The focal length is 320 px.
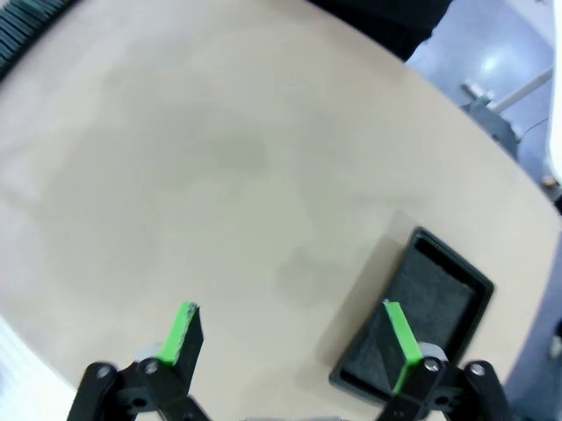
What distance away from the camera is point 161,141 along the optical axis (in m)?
0.333

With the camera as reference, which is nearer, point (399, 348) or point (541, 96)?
point (399, 348)

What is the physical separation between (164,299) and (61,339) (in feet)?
0.489

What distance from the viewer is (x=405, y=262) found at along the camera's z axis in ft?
1.049

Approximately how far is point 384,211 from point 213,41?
0.304 m

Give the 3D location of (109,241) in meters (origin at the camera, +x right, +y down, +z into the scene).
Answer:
(-0.191, 0.028, 0.310)

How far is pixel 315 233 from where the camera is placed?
0.338 metres

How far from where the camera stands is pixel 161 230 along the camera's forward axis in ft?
1.046

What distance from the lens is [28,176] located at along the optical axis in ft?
1.000

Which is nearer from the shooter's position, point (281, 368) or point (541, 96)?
point (281, 368)

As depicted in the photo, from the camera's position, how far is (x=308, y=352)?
317mm

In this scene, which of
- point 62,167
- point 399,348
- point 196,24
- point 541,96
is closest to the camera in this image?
point 399,348

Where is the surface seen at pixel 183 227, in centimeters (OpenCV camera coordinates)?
(-10.5, 1.2, 32.2)

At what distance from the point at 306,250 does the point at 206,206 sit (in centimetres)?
11.6

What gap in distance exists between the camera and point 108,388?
0.074 metres

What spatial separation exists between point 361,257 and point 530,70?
2.523 metres

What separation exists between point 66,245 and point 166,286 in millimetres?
133

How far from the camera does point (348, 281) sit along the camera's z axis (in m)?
0.333

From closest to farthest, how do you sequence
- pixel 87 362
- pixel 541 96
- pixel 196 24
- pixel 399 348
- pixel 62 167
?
pixel 399 348 < pixel 87 362 < pixel 62 167 < pixel 196 24 < pixel 541 96

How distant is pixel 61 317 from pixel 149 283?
0.416 feet

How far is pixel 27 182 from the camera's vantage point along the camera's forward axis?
304mm

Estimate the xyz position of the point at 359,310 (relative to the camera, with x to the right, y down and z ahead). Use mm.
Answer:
(84, 104, 330)
